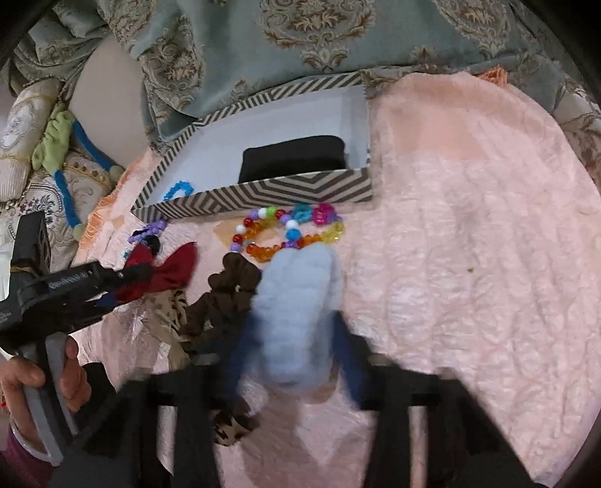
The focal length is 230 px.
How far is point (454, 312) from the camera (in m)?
0.10
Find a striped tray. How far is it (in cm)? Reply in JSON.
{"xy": [341, 185], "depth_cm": 16.2}
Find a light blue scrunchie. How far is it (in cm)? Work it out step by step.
Position in the image: (297, 298)
Opposite edges: (252, 309), (333, 322)
Size in pixels = sqrt((333 - 252)^2 + (322 - 309)^2) = 82 px
Real size ≈ 4.2 cm
Distance from the camera = focal length * real size / size in pixels = 230 * 4.2 / 82 = 11.8 cm
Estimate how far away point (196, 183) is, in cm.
29.3
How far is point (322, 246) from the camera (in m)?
0.13
